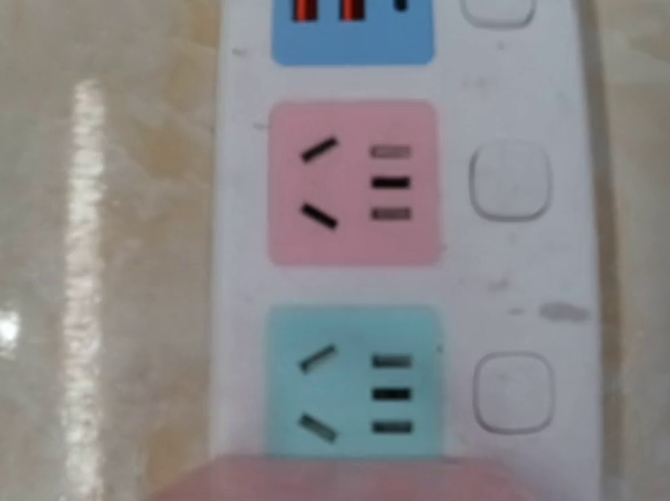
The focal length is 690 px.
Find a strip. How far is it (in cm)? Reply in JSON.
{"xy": [526, 274], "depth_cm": 13.0}
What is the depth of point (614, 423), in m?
0.15
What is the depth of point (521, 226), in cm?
13.1
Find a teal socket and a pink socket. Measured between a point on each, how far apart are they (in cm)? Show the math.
Teal socket: at (355, 384), depth ≈ 12.9 cm
Pink socket: at (355, 183), depth ≈ 13.2 cm
Gap across the image ≈ 3.8 cm
Depth gap = 13.2 - 12.9 = 0.3 cm
Distance = sqrt(gap across the image^2 + depth gap^2) = sqrt(3.8^2 + 0.3^2) = 3.8 cm
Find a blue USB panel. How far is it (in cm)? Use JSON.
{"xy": [351, 11], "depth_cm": 13.6}
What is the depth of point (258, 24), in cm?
13.7
